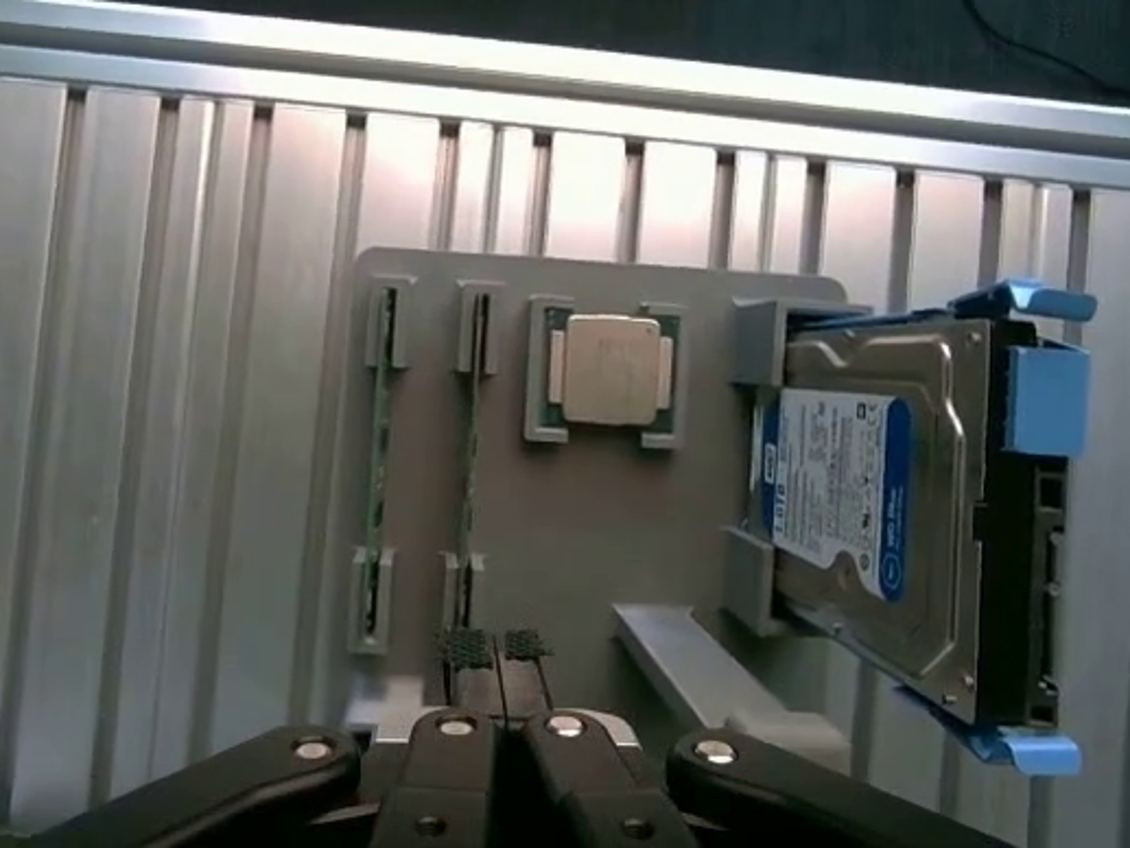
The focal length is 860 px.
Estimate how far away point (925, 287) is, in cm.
37.2
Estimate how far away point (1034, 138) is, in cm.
37.7
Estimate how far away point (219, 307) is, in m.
0.360
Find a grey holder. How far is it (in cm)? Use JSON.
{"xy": [713, 324], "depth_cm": 36.1}
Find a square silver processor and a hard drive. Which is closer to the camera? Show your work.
Square silver processor: pixel (608, 372), depth ~ 34.4 cm
Hard drive: pixel (866, 499), depth ~ 26.1 cm
Compare the depths: 26.1 < 34.4
Closer to the camera: hard drive
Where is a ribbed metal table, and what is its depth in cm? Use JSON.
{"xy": [14, 455], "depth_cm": 35.5}
